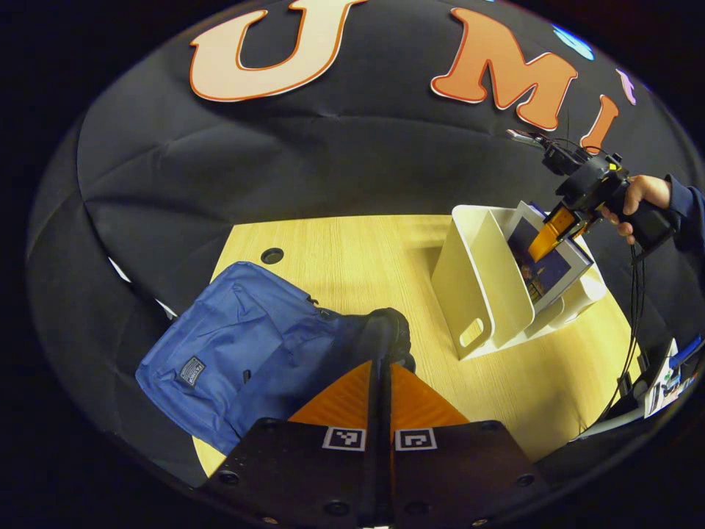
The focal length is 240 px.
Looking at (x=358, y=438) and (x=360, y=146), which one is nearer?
(x=358, y=438)

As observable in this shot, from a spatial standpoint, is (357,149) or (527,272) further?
(357,149)

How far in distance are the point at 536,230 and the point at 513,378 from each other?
0.316 metres

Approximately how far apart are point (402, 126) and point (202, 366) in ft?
1.891

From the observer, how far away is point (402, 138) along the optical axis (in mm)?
415

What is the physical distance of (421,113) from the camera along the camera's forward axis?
35.6 cm

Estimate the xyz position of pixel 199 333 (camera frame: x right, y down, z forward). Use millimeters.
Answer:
(-229, 112, 279)

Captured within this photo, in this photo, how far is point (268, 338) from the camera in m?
0.292

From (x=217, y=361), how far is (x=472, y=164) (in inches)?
26.56

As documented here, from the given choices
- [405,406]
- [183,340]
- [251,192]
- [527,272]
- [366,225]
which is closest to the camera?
[405,406]

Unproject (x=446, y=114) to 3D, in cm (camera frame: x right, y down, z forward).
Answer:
(17.9, -34.6, 35.2)

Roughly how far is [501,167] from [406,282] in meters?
0.428

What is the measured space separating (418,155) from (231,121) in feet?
1.343

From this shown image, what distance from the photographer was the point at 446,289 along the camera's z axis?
42.1 cm

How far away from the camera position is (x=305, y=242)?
1.919 feet

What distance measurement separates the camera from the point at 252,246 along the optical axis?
1.903ft

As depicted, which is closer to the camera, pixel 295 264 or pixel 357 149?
pixel 357 149

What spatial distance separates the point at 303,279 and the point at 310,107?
40.4 cm

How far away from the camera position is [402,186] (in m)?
0.546

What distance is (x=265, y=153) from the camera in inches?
16.73

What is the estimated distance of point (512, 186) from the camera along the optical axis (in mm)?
531

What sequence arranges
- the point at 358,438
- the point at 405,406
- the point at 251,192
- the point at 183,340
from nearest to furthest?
the point at 358,438 → the point at 405,406 → the point at 183,340 → the point at 251,192

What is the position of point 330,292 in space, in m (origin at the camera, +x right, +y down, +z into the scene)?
(-0.047, 0.065, 0.484)
